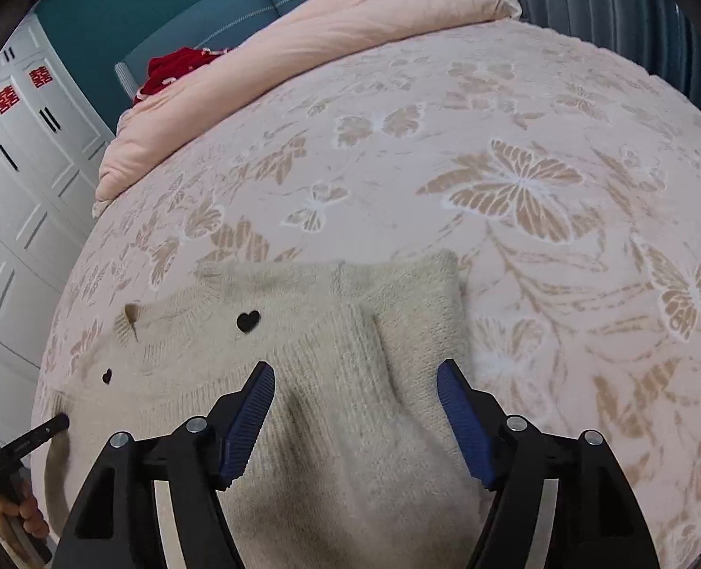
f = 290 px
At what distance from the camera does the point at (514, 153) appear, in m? That's 0.222 m.
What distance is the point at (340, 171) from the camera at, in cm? Looks like 28.5 cm.
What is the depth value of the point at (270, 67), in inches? Approximately 24.8 in.
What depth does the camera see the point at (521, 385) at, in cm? Depth: 12.5 cm.
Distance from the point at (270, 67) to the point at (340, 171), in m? It's about 0.643 m.
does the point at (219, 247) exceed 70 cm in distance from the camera no
